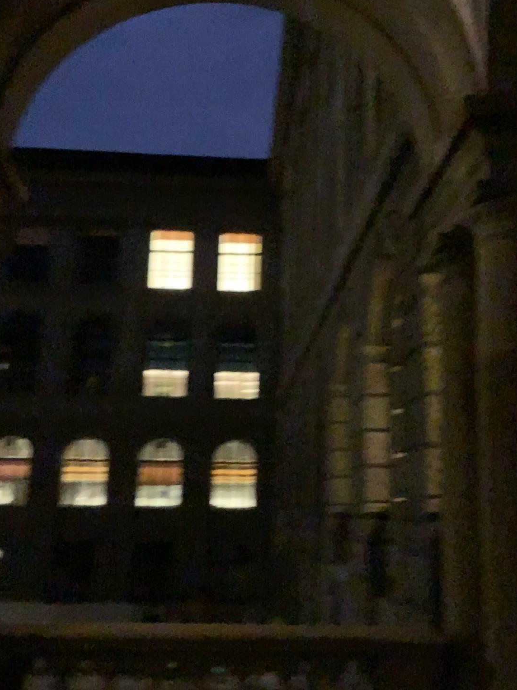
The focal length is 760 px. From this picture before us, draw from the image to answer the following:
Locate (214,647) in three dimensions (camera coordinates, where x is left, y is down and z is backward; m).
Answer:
(0.22, 1.50, -3.83)

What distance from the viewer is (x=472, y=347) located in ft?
11.9

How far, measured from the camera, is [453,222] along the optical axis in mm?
3921

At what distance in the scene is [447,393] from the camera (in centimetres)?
420

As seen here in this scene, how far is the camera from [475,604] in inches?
148

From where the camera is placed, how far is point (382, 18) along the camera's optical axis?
445 centimetres

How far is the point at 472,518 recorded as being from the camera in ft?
12.4

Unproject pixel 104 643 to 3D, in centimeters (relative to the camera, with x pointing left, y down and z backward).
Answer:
(76, 148, -382)

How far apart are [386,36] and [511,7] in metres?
0.98

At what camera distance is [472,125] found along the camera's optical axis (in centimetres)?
381

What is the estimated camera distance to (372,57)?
4.85 meters

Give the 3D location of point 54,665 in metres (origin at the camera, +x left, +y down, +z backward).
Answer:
(1.01, 1.59, -3.83)

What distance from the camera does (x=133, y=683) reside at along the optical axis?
385cm
